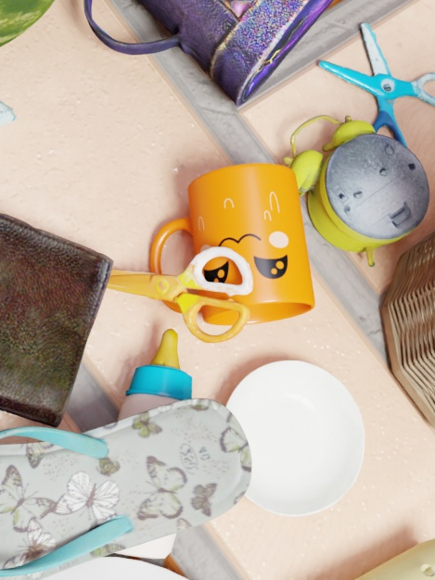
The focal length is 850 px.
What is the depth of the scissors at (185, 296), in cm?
56.5
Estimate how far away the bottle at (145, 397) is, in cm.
55.3
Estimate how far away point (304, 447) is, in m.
0.575
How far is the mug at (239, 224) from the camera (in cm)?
59.6
